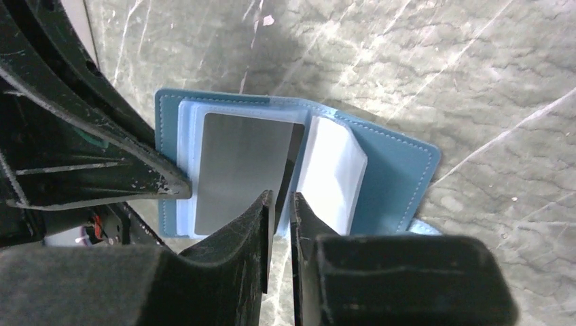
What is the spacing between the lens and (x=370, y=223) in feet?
0.542

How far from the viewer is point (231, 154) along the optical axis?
16.3 cm

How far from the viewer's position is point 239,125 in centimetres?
15.5

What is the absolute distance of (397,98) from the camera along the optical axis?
0.495 feet

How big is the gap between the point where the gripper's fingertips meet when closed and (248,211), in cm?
3.5

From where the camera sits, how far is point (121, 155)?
0.150 meters

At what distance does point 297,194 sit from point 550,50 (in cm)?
11.7

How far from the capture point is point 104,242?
41.4cm

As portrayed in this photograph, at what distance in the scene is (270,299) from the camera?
0.242m

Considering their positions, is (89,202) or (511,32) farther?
(89,202)

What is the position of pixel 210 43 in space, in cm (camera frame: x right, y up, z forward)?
(-6.2, 9.0, 22.2)

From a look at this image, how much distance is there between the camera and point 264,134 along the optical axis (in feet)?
0.528

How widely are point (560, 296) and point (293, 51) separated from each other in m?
0.180

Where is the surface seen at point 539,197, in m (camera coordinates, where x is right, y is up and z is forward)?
(0.105, -0.015, 0.125)

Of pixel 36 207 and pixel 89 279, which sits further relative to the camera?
pixel 36 207

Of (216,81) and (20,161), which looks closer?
(20,161)

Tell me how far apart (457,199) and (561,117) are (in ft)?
0.171

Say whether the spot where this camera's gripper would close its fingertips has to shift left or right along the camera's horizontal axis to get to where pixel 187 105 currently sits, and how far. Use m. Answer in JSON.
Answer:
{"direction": "left", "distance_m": 0.047}

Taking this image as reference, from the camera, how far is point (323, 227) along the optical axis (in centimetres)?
9.6

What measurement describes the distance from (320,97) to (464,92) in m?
0.076

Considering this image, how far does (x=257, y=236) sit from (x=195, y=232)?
0.105 m

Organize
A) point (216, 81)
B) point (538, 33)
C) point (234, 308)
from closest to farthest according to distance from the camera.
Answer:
point (234, 308)
point (538, 33)
point (216, 81)

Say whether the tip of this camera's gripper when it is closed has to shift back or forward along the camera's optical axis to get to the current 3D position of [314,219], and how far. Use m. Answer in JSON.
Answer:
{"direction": "back", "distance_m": 0.045}

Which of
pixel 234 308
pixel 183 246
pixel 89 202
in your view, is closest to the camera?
pixel 234 308

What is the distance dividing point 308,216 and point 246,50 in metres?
0.142

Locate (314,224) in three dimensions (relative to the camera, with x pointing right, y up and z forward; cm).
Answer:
(0.7, -2.1, 9.8)

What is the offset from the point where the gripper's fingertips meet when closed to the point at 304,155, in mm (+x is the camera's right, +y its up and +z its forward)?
(12, 22, 24)
